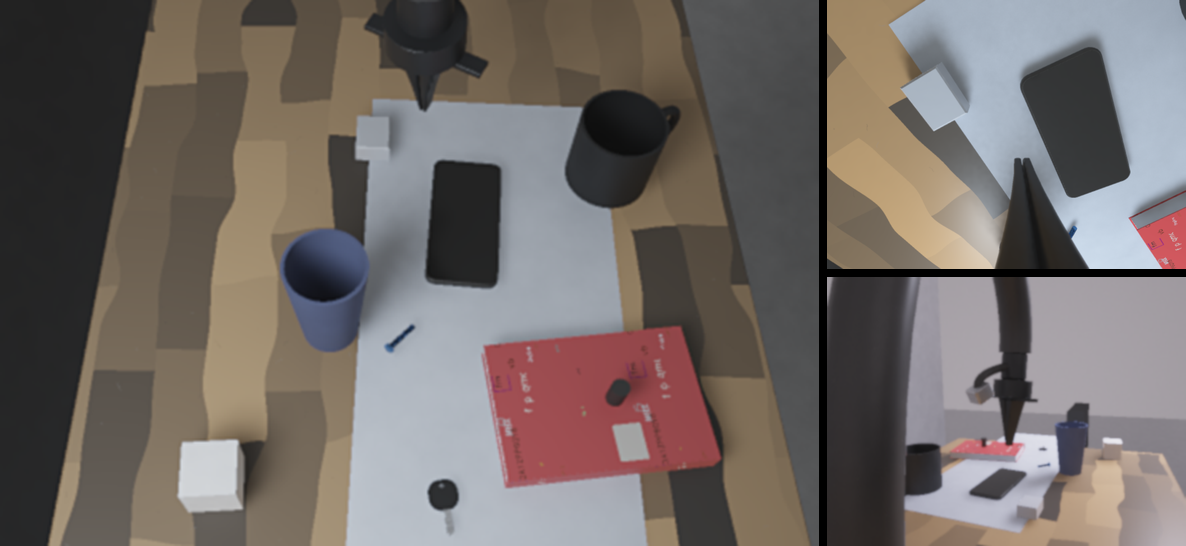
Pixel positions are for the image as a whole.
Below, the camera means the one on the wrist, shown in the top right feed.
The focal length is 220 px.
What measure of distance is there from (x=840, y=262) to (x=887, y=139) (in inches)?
8.14

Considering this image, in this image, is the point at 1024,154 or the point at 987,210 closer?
the point at 1024,154

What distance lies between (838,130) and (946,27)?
0.14 meters

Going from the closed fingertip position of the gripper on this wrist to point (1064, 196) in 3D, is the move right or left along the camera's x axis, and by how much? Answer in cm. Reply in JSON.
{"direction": "right", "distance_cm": 5.8}

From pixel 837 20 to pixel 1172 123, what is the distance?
302mm

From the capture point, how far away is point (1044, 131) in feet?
0.67

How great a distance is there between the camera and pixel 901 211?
254 mm

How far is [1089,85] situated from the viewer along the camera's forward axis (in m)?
0.19

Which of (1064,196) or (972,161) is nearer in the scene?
(972,161)

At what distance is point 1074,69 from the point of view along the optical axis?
18.0 cm

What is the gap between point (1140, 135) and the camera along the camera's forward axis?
8.65 inches

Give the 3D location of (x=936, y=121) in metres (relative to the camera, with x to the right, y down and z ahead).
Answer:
(-0.057, -0.011, 0.182)

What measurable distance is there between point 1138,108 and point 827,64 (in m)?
0.27

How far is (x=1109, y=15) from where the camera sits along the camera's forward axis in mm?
171

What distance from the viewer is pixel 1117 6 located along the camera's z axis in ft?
0.55

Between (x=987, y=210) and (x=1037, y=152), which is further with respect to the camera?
(x=987, y=210)

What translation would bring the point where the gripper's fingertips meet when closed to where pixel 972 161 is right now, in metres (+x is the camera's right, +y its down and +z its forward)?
(-0.042, 0.011, 0.120)

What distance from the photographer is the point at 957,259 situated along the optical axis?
29.5cm

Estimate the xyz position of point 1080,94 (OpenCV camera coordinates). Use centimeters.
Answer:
(6.4, -3.4, 19.0)

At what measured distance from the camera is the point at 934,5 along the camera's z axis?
16.3 cm

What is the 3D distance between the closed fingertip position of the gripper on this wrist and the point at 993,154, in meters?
0.12

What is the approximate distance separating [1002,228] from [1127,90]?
0.672 feet

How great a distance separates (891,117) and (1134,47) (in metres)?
0.22

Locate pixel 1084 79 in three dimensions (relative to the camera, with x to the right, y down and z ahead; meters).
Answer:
(0.065, -0.046, 0.184)
